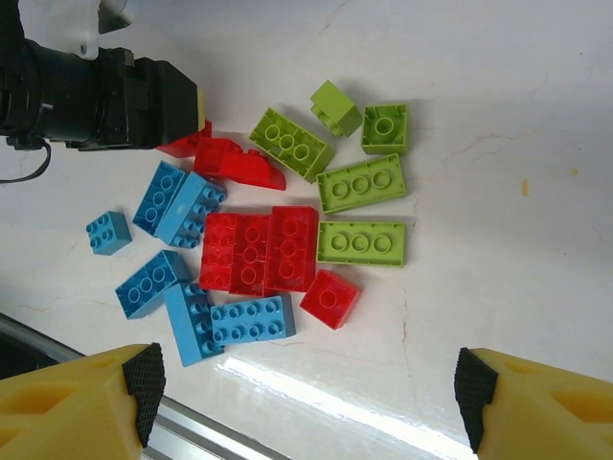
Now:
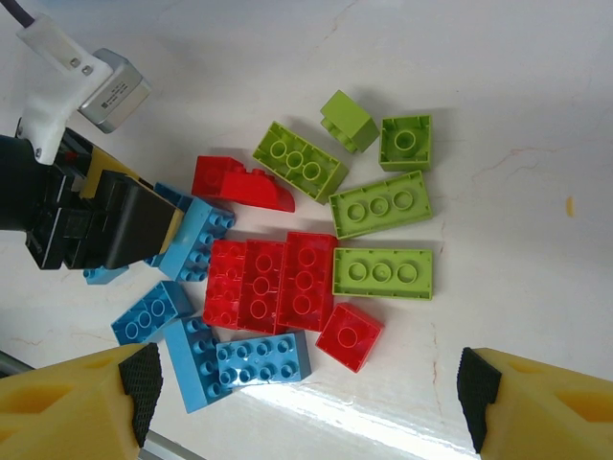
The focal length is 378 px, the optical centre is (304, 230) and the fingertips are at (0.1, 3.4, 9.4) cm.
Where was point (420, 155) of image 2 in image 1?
[397, 140]
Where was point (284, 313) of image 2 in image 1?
[271, 278]
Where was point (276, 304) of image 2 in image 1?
[264, 270]
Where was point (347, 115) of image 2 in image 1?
[334, 103]
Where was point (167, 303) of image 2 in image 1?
[167, 270]
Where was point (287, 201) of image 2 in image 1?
[279, 180]
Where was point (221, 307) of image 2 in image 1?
[215, 271]
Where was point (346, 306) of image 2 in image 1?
[328, 272]
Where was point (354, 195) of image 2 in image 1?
[339, 175]
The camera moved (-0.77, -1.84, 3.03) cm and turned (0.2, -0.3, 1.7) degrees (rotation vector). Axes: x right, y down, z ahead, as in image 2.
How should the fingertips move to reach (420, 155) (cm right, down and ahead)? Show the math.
Match in image 1: (397, 140)
Lens distortion: small
With the camera's turn undone = (397, 140) rotated by (-0.2, 0.3, -1.7) degrees = (396, 139)
Shift in x = 396 − 420 = -24 px
Pixels from centre = 396 − 304 = 92 px
Depth = (focal length × move right − pixels from centre × move ahead) ÷ shift = (378 × (-0.77) − 92 × 3.03) ÷ (-24) = (-291.06 − 278.76) ÷ (-24) = -569.82 ÷ (-24) = 23.7 cm
Right of the camera = (x − centre x) × depth ÷ focal length = (420 − 304) × 23.7 ÷ 378 = 7.3 cm
Down from the camera = (y − centre y) × depth ÷ focal length = (155 − 230) × 23.7 ÷ 378 = -4.7 cm
From the fingertips = (right, down, depth) − fingertips = (7.3, -4.7, 23.7) − (0.1, 3.4, 9.4) = (7.2, -8.1, 14.3) cm
Would the fingertips close on that exact spot? no
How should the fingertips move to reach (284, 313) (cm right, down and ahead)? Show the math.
Match in image 1: (271, 278)
Lens distortion: small
With the camera's turn undone = (271, 278) rotated by (-0.2, 0.3, -1.7) degrees = (274, 280)
Shift in y = 280 − 313 = -33 px
Pixels from centre = 280 − 230 = 50 px
Depth = (focal length × move down − pixels from centre × move ahead) ÷ shift = (378 × (-1.84) − 50 × 3.03) ÷ (-33) = (-695.52 − 151.5) ÷ (-33) = -847.02 ÷ (-33) = 25.7 cm
Right of the camera = (x − centre x) × depth ÷ focal length = (284 − 304) × 25.7 ÷ 378 = -1.4 cm
Down from the camera = (y − centre y) × depth ÷ focal length = (313 − 230) × 25.7 ÷ 378 = 5.6 cm
From the fingertips = (right, down, depth) − fingertips = (-1.4, 5.6, 25.7) − (0.1, 3.4, 9.4) = (-1.5, 2.2, 16.3) cm
Would the fingertips close on that exact spot? no
